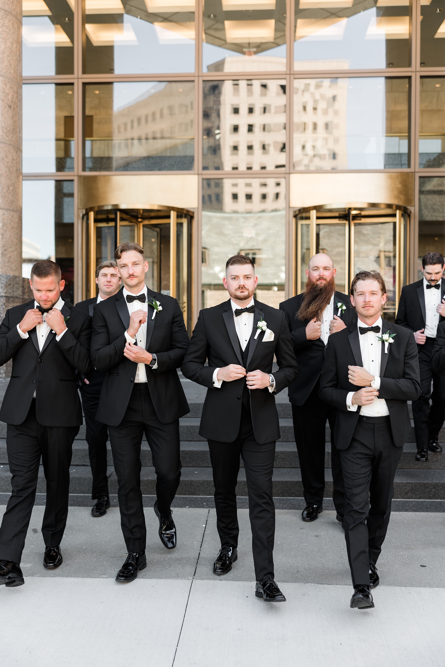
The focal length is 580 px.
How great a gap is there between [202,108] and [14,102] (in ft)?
12.7

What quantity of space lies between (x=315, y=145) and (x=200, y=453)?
748 cm

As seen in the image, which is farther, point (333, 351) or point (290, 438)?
point (290, 438)

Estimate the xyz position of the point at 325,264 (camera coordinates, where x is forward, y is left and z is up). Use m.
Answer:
(4.68, -0.84, 0.56)

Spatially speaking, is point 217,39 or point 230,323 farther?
point 217,39

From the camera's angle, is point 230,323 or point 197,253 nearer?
point 230,323

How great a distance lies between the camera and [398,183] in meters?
10.9

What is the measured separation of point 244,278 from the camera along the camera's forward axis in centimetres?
365

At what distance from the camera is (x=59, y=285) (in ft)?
13.0

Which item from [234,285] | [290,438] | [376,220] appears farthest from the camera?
[376,220]

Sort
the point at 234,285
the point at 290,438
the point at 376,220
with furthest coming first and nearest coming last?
the point at 376,220 > the point at 290,438 > the point at 234,285

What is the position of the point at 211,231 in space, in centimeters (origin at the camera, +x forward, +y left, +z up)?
(1115, 20, 198)

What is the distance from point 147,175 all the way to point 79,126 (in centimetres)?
169

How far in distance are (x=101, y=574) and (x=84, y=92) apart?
10144mm

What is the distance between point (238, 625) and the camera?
324 centimetres

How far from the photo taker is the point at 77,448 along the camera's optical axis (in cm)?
581

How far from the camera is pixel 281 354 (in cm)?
383

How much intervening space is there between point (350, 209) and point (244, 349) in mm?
7231

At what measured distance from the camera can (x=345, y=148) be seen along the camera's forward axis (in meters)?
11.0

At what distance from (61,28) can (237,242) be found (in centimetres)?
557

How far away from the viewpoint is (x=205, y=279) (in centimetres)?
1114

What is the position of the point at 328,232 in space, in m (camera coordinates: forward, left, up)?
(10.59, -1.95, 1.86)

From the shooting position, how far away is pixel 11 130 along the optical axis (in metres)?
8.52
